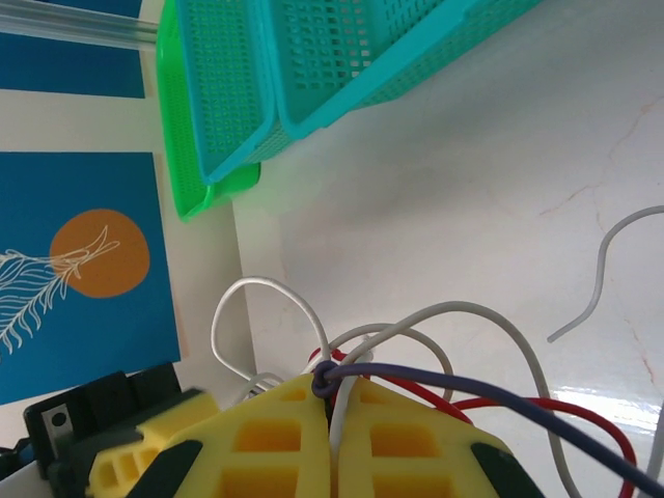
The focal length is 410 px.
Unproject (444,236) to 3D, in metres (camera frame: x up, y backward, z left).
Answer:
(0.011, -0.351, -0.099)

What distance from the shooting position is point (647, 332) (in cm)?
23.0

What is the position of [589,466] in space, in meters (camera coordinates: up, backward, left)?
(-0.143, -0.266, -0.172)

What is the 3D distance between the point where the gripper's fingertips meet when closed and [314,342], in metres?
0.497

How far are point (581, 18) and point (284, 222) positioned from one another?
447 millimetres

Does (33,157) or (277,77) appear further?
(33,157)

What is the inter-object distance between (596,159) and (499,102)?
81mm

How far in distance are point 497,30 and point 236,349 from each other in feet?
2.400

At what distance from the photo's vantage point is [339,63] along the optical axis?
0.376 m

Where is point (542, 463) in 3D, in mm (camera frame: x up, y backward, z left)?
(-157, -296, -155)

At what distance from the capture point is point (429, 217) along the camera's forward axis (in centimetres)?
36.4

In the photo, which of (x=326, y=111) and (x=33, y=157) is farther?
(x=33, y=157)

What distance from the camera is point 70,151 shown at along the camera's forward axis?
2.376 ft

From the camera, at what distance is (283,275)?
643 mm

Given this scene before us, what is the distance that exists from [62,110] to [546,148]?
31.29 inches

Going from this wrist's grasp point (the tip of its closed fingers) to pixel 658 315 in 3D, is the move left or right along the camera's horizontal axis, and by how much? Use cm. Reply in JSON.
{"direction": "right", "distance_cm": 18.2}

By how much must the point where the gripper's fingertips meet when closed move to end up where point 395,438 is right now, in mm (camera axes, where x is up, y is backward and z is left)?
(0, 21, -10)

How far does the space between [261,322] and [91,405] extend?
1.805 feet

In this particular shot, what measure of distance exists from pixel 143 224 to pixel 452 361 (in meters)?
0.639

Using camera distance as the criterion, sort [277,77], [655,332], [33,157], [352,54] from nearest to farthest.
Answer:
1. [655,332]
2. [277,77]
3. [352,54]
4. [33,157]

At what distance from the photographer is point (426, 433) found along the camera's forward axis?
69mm

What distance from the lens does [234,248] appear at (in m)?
0.861

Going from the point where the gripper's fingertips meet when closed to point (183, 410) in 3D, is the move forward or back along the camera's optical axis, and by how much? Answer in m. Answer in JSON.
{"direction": "forward", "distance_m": 0.080}

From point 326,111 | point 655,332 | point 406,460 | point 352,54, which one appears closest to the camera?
point 406,460

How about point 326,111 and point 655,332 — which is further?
point 326,111

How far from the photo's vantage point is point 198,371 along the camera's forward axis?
0.799 meters

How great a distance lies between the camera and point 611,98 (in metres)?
0.232
